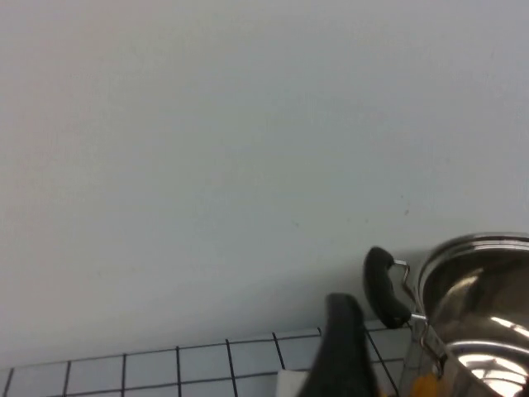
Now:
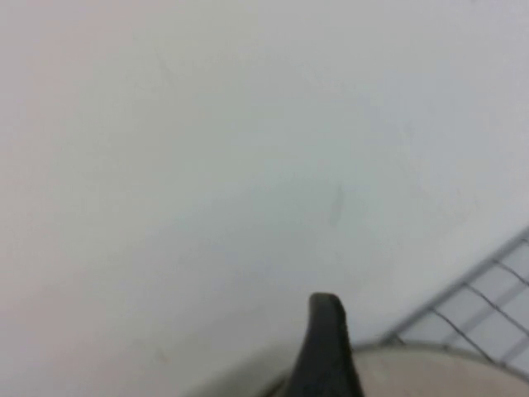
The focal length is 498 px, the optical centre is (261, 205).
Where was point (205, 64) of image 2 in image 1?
[511, 56]
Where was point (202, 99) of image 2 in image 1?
[502, 75]
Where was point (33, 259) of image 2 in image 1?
[386, 134]
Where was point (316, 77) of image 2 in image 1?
out of view
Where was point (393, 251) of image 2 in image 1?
out of view
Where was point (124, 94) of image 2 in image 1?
[465, 60]
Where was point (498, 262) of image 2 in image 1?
out of view
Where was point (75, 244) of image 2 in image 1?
[407, 134]
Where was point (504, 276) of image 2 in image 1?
out of view
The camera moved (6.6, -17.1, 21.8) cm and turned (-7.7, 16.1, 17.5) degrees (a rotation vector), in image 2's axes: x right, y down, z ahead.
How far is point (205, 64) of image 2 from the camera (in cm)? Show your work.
Same point in image 1: (511, 56)
Lens distortion: small
Without the rotation = (511, 56) rotated by (7.7, -16.1, -17.5) degrees = (302, -51)
Parallax in y = -51 - 64 = -115 px
Pixels from centre = -51 - 205 = -256 px
Depth = (focal length × move down - pixels from centre × move ahead) / parallax = (498 × (-17.1) - (-256) × 21.8) / (-115) = (-8515.8 - (-5580.8)) / (-115) = -2935 / (-115) = 25.5 cm
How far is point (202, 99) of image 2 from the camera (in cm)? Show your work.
Same point in image 1: (502, 75)
Lens distortion: small
Without the rotation = (502, 75) rotated by (7.7, -16.1, -17.5) degrees = (299, -31)
Parallax in y = -31 - 99 = -130 px
Pixels from centre = -31 - 205 = -236 px
Depth = (focal length × move down - pixels from centre × move ahead) / parallax = (498 × (-17.1) - (-236) × 21.8) / (-130) = (-8515.8 - (-5144.8)) / (-130) = -3371 / (-130) = 25.9 cm
